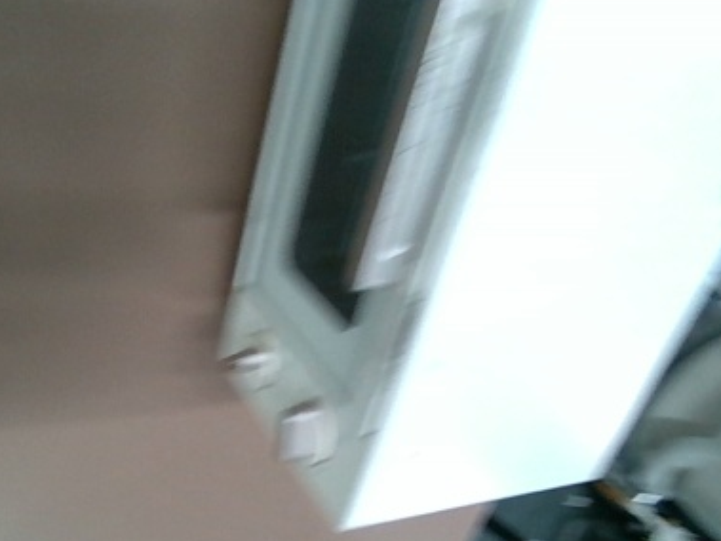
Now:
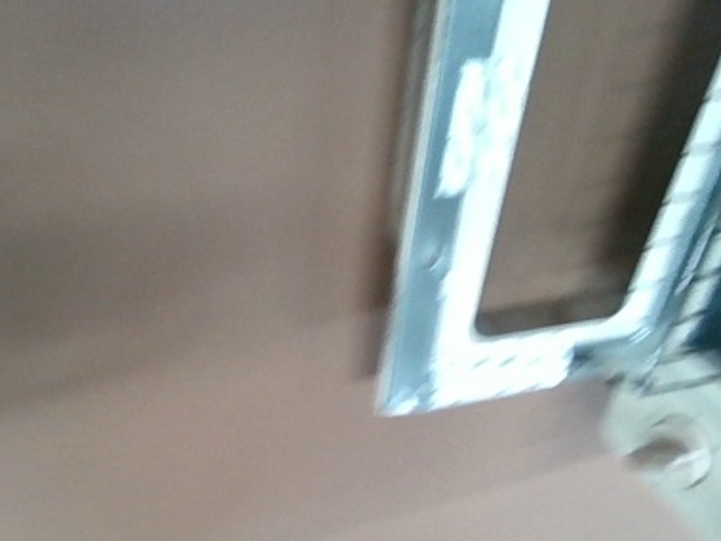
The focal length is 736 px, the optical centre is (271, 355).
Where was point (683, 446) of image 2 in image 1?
[259, 349]
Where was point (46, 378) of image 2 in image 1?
out of view
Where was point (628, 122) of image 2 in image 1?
[224, 83]
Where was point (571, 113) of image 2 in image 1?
[172, 62]
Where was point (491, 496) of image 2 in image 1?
[143, 422]
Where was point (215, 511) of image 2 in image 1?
out of view
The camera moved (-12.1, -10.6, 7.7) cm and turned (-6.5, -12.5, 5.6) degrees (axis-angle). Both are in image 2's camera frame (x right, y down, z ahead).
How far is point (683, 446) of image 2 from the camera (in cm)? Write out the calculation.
Same point in image 1: (259, 349)
Lens distortion: small
With the camera's turn undone = (259, 349) rotated by (6.5, 12.5, -5.6) degrees = (417, 257)
Parallax in x = 417 - 683 = -266 px
Pixels from centre = 417 - 271 = 146 px
Depth = (focal length · move right - pixels from centre · move ahead) / parallax = (736 · (-12.1) - 146 · 7.7) / (-266) = (-8905.6 - 1124.2) / (-266) = -10029.8 / (-266) = 37.7 cm
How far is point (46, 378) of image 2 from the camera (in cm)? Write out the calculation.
Same point in image 1: out of view, so can't triangulate
Depth ≈ 32.0 cm
